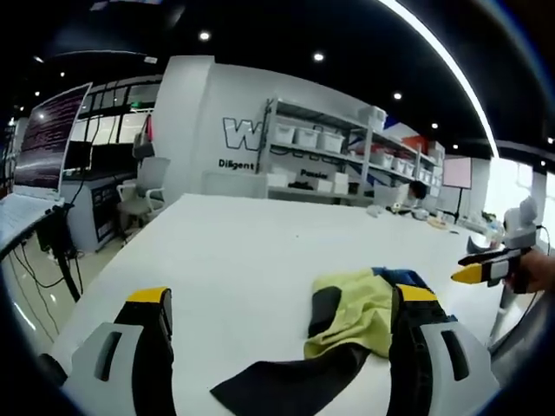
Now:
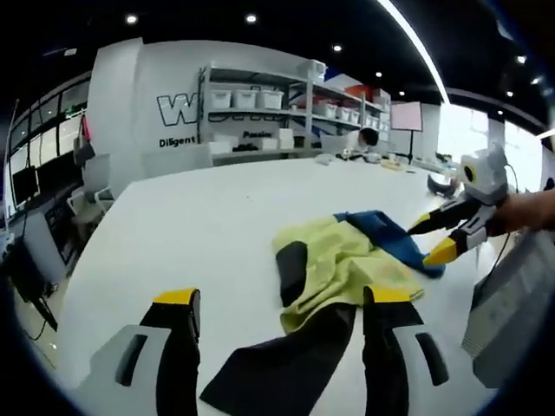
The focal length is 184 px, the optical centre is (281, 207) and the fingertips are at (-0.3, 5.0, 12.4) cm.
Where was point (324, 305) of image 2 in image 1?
[343, 342]
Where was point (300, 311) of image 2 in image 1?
[323, 342]
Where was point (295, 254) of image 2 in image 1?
[330, 297]
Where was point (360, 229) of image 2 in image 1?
[391, 284]
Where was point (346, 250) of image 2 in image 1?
[374, 301]
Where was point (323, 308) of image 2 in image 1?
[342, 345]
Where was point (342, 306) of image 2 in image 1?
[357, 347]
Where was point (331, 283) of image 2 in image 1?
[354, 326]
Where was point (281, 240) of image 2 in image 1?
[320, 283]
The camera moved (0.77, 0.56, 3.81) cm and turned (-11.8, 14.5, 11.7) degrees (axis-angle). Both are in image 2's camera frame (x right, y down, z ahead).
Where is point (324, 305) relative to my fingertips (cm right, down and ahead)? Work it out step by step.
In image 1: (343, 342)
Lens distortion: too large to triangulate
Depth: about 15.5 cm
Right of the camera: about 4.1 cm
Down from the camera: about 9.4 cm
Offset = (right, down, depth) - fingertips = (4.1, 9.4, 15.5) - (-0.3, 5.0, 12.4) = (4.4, 4.4, 3.1) cm
Between the fingers? no
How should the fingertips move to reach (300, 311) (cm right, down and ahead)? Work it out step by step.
In image 1: (323, 342)
Lens distortion: too large to triangulate
Depth: about 14.6 cm
Right of the camera: about 1.7 cm
Down from the camera: about 9.3 cm
Offset = (right, down, depth) - fingertips = (1.7, 9.3, 14.6) - (-0.3, 5.0, 12.4) = (2.0, 4.3, 2.2) cm
Between the fingers? no
